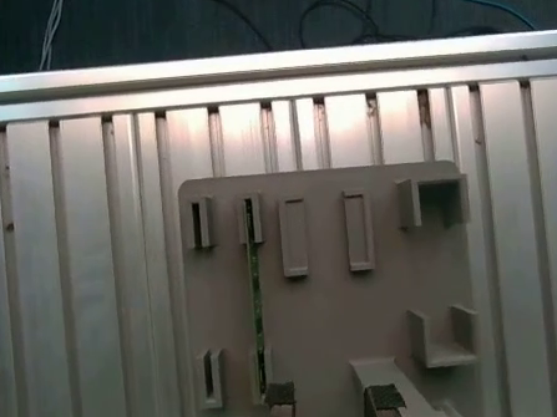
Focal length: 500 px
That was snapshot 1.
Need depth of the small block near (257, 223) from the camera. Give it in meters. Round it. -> ~0.34 m
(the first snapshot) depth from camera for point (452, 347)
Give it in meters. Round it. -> ~0.34 m
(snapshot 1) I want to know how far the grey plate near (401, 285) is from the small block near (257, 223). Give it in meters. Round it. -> ~0.12 m
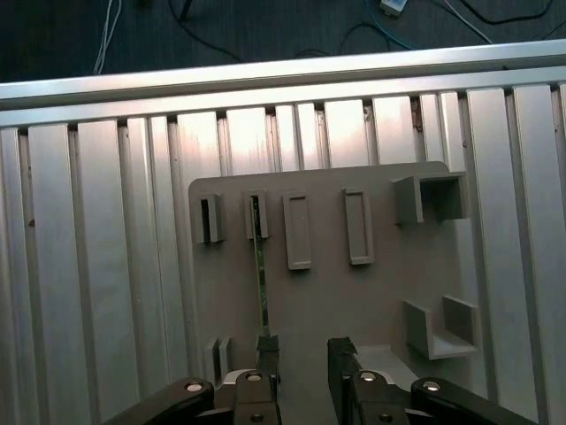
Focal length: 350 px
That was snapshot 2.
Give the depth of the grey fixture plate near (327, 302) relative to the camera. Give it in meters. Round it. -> ~0.27 m
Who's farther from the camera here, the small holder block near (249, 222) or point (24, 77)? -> point (24, 77)
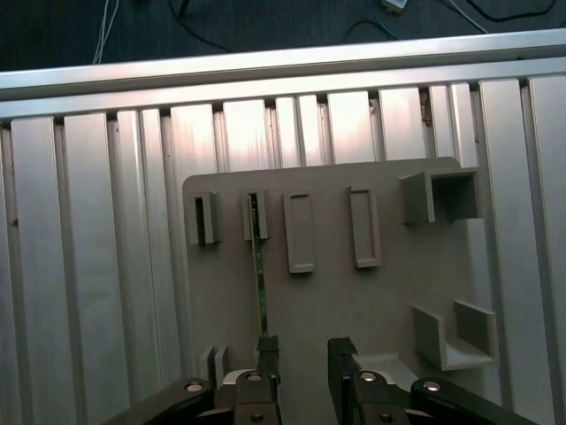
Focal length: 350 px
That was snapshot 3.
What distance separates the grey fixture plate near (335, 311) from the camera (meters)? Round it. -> ~0.25 m
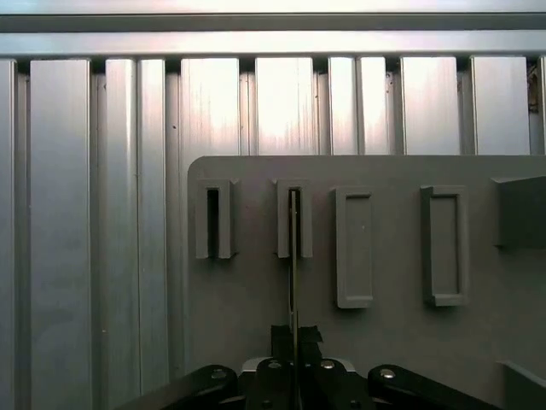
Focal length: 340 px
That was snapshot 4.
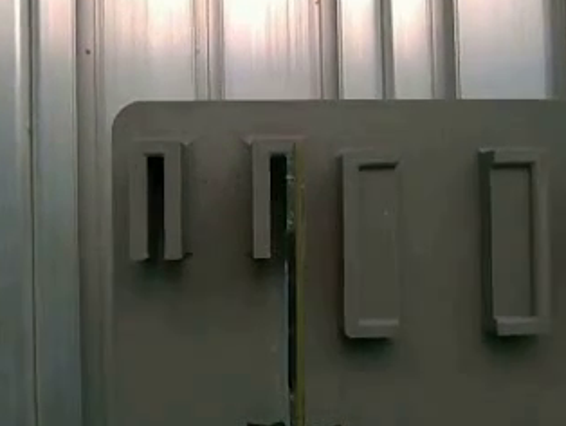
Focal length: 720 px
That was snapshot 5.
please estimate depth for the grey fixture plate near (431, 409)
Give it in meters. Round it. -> ~0.24 m
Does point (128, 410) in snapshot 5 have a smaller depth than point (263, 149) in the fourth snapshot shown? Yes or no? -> no
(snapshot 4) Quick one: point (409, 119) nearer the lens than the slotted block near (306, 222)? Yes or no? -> no
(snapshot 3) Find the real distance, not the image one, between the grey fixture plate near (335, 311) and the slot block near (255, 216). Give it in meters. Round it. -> ~0.09 m
